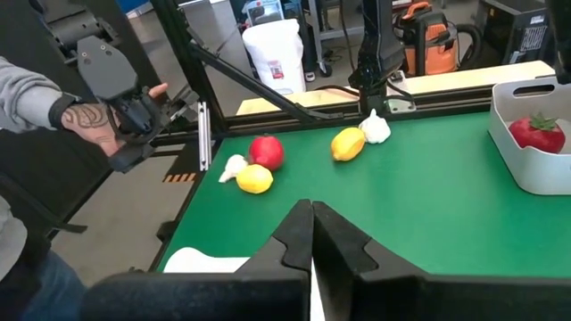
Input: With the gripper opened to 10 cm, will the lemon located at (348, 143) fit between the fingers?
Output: Yes.
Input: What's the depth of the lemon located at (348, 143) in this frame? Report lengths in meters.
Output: 0.525 m.
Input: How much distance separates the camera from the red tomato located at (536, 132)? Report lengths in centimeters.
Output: 41.4 cm.
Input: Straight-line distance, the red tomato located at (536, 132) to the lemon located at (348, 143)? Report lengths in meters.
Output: 0.273 m.
